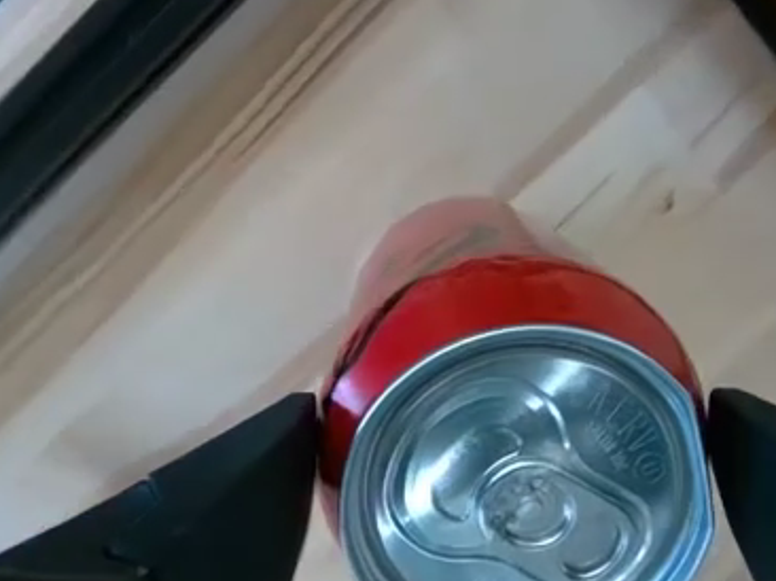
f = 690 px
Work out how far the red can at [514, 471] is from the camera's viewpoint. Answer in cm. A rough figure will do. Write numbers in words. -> ten centimetres
